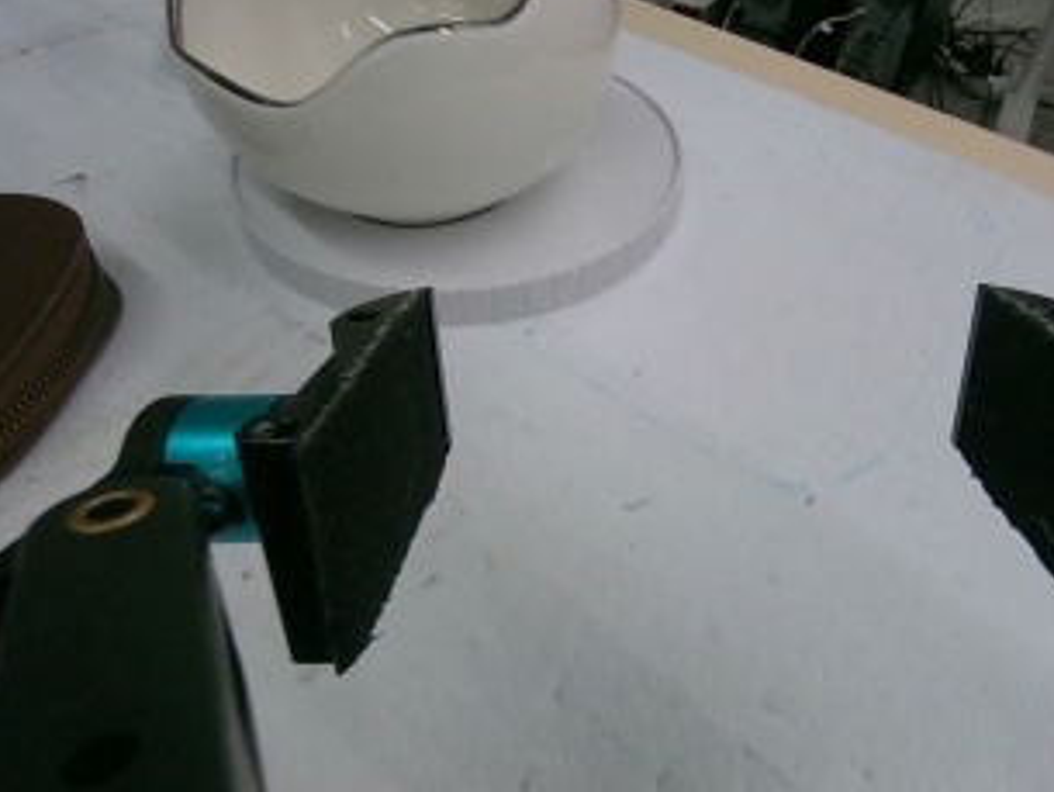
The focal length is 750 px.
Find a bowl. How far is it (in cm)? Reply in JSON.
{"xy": [402, 81], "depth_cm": 18.9}
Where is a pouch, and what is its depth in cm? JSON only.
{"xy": [15, 295], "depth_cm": 20.3}
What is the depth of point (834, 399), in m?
0.23
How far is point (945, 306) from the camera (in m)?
0.27
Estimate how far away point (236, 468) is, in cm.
7.9
